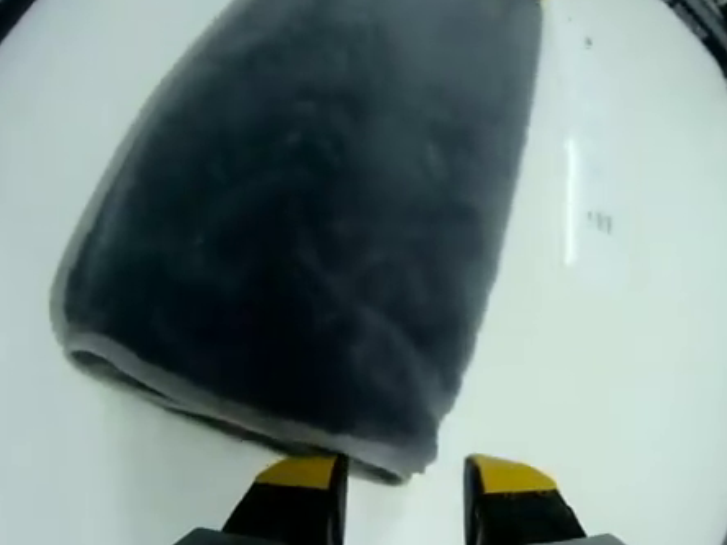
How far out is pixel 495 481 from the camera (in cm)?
7.9

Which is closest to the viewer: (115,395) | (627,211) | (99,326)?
(99,326)

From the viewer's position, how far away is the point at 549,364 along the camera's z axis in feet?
0.581

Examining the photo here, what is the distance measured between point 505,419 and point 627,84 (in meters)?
0.349

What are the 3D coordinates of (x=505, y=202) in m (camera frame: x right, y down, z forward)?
(0.079, -0.041, 0.182)

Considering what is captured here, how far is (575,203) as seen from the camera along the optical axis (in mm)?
196

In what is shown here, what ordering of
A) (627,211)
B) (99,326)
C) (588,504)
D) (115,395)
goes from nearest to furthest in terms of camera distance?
1. (99,326)
2. (115,395)
3. (588,504)
4. (627,211)

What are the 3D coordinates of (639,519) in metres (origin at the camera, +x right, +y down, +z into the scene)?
(0.250, 0.224, 0.178)

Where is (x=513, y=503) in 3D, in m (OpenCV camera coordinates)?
(0.037, 0.059, 0.068)

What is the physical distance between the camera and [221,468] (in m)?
0.140

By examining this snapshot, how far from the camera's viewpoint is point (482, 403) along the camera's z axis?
0.548 ft

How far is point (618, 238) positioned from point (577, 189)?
5.0cm

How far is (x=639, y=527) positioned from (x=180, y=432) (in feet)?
1.260

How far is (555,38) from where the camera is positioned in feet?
0.735

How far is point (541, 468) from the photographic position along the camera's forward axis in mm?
167

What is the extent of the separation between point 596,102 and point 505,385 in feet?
0.811

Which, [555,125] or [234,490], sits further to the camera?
[555,125]

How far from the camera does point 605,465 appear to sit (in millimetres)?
176

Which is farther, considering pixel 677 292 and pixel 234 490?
pixel 677 292

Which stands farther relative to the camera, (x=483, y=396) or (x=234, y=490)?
(x=483, y=396)

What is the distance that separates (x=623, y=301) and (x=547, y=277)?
77mm

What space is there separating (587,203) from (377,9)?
18.7 cm

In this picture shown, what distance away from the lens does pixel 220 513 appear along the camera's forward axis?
136 millimetres
